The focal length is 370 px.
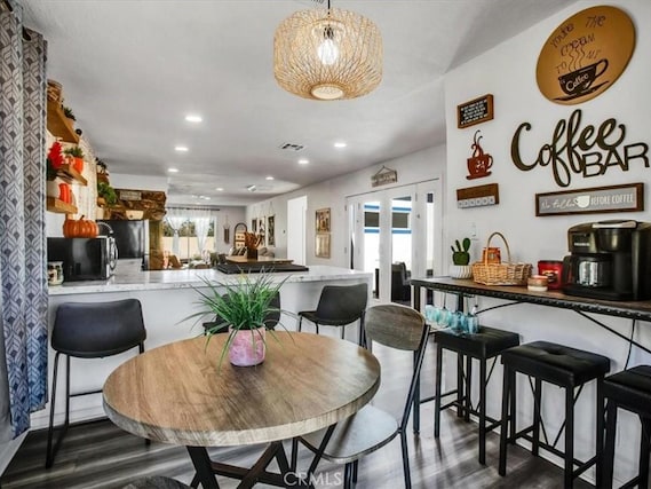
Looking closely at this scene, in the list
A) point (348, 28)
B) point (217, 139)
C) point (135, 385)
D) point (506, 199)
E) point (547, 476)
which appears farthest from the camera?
point (217, 139)

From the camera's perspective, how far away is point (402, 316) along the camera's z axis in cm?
179

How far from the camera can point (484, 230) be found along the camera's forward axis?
2.58 metres

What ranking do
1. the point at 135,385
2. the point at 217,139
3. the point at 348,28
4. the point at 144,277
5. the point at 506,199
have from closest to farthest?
the point at 135,385
the point at 348,28
the point at 506,199
the point at 144,277
the point at 217,139

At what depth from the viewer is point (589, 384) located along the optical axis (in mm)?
1965

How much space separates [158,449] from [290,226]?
25.8 feet

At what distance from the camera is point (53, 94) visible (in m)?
2.67

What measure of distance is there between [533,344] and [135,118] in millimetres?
4185

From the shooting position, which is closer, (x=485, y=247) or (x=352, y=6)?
(x=352, y=6)

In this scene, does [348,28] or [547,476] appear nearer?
[348,28]

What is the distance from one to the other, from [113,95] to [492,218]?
3.37 meters

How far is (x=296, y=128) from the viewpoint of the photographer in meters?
4.30

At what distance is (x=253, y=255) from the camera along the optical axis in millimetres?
4177

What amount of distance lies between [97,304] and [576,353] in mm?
2689

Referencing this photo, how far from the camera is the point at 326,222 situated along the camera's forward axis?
7.80 m

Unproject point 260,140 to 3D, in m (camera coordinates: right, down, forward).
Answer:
(-0.83, -1.34, 4.80)

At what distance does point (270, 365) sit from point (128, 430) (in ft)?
1.71

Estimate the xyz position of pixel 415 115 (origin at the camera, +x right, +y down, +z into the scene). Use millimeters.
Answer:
(929, -1325, 3767)

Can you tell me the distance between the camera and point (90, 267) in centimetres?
272

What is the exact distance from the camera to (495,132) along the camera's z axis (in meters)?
2.49

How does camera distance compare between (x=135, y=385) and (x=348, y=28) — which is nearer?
(x=135, y=385)

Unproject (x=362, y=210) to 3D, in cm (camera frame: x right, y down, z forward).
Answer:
(68, -63, 682)

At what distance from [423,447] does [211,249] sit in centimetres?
1260
